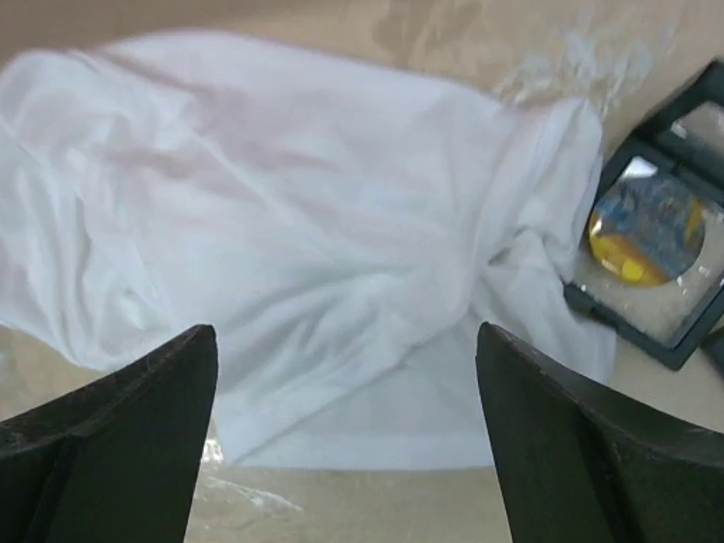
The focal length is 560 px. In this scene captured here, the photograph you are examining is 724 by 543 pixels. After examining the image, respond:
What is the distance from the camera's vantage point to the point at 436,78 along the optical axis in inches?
9.40

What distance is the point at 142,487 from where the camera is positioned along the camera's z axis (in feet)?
0.313

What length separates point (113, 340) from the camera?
0.273m

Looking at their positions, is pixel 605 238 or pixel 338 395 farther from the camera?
pixel 338 395

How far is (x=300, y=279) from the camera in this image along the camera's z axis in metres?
0.234

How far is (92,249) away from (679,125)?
0.274m

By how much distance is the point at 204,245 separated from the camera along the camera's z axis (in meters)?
0.231

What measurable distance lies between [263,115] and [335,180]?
1.85 inches

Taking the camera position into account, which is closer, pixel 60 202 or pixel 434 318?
pixel 434 318

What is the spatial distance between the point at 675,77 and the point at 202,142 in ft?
0.663

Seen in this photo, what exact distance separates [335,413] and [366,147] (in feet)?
0.394

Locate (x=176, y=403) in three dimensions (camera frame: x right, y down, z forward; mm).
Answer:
(-38, 27, 113)

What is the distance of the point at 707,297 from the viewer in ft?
0.732

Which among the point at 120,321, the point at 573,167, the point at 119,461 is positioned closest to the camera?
the point at 119,461

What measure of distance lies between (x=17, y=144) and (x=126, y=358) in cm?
12.6

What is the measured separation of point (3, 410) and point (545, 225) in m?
0.285

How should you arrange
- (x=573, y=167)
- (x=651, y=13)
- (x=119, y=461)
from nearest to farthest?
(x=119, y=461) → (x=573, y=167) → (x=651, y=13)

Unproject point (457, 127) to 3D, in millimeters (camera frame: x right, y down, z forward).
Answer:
(39, -60, 231)

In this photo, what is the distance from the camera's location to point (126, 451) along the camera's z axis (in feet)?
0.292

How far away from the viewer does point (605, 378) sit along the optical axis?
0.756ft

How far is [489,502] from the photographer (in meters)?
0.244

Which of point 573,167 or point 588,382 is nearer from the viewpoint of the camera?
point 588,382

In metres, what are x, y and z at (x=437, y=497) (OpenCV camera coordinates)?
(0.034, 0.100, 0.248)
